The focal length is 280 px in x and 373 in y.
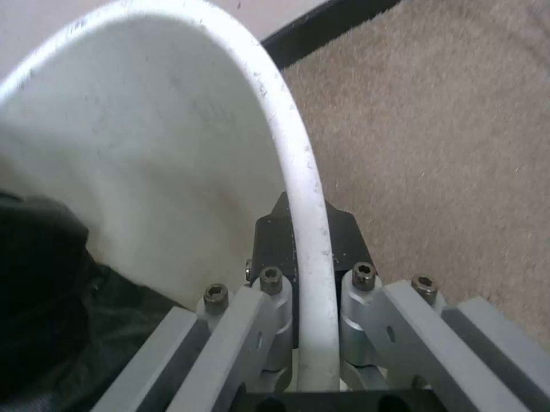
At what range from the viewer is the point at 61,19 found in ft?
1.227

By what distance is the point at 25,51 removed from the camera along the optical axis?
390 mm
